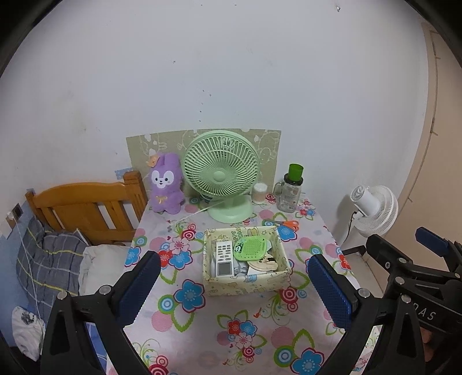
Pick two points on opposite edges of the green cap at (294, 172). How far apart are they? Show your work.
Real size ≈ 6.3 cm
Opposite edges: (293, 181), (296, 163)
Size in pixels = √((296 - 293)² + (181 - 163)²) = 18 px
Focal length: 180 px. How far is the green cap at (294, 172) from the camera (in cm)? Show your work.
Depth = focal length · real size / size in pixels = 180 · 6.3 / 18 = 63.0 cm
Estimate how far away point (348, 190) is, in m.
0.84
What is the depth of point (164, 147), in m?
0.61
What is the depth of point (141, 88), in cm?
45.9
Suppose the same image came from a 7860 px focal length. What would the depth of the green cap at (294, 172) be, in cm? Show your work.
Depth = focal length · real size / size in pixels = 7860 · 6.3 / 18 = 2751.0 cm
